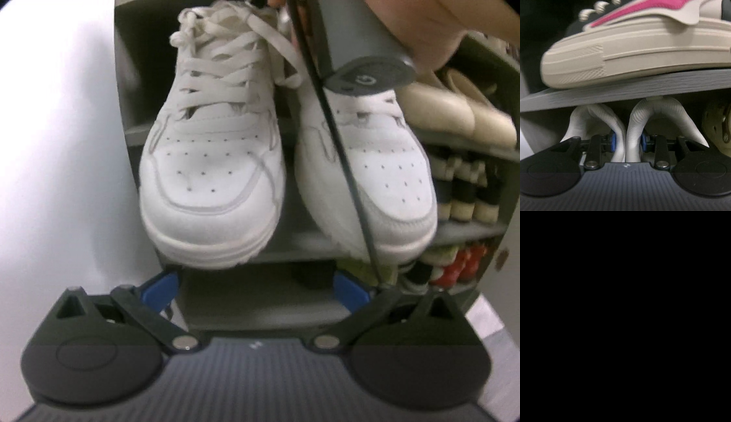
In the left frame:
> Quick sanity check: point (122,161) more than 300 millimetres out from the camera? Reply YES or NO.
NO
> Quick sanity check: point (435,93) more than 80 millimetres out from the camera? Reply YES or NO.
YES
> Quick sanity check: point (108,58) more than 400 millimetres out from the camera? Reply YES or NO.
NO
